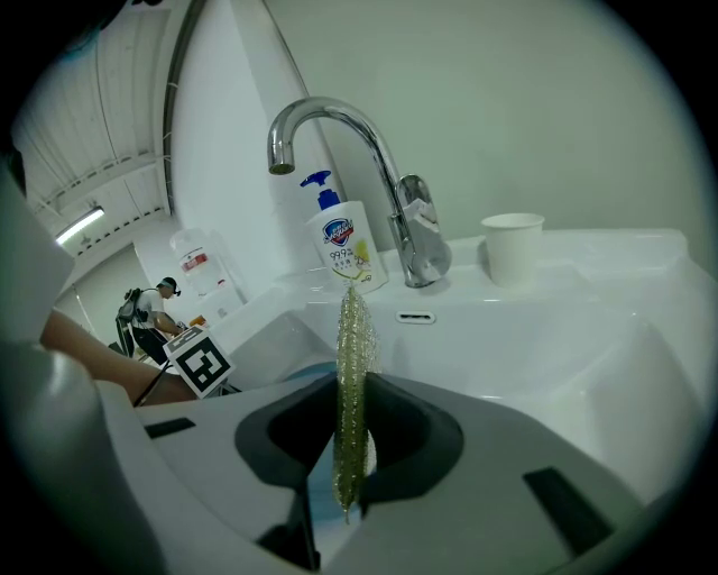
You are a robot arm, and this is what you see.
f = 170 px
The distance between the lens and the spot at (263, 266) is 63.2 cm.
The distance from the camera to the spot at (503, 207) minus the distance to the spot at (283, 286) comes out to -27.0 cm.
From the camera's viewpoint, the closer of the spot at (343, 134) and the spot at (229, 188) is the spot at (343, 134).
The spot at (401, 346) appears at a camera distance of 24.2 cm.
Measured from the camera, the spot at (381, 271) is 27.5 cm away.
